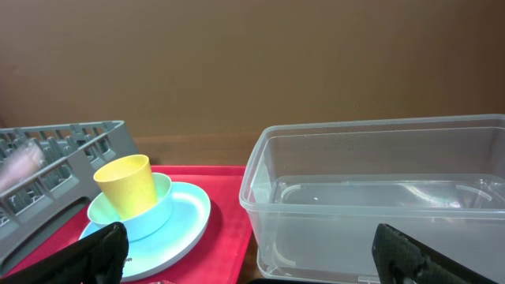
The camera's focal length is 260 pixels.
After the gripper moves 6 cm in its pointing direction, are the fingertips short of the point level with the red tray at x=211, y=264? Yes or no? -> Yes.
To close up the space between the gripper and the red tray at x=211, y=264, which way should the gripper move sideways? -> Left.
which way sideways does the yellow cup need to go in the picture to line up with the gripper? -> Right.
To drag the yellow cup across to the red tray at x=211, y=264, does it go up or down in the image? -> Down.
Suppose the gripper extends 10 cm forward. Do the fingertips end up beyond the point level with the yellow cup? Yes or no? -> No.
